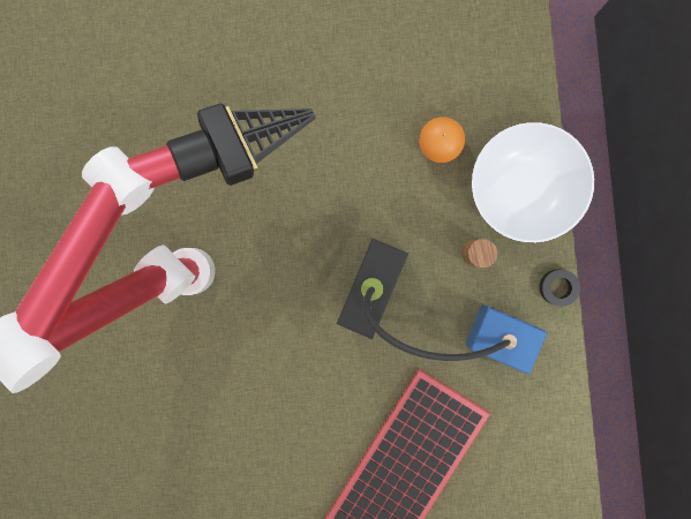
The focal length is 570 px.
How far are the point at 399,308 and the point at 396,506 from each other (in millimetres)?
311

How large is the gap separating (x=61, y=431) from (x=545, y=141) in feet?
2.990

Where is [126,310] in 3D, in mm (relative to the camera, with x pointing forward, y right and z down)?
(716, -277, 65)

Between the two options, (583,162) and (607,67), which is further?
(607,67)

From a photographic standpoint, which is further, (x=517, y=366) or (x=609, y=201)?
(x=609, y=201)

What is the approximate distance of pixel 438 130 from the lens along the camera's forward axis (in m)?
0.831

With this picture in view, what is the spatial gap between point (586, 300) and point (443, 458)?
862mm

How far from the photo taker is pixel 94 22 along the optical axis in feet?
3.053

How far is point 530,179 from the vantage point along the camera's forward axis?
34.59 inches

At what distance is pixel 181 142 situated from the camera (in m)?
0.697

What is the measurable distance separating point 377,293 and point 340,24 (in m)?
0.451

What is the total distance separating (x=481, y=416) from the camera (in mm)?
879

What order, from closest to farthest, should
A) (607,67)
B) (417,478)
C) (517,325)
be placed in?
(517,325) < (417,478) < (607,67)

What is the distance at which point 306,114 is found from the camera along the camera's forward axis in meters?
0.758

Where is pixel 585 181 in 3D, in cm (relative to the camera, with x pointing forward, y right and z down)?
(83.7, 35.6, -11.6)

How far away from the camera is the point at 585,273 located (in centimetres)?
155.2

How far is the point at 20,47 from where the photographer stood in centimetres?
94.1
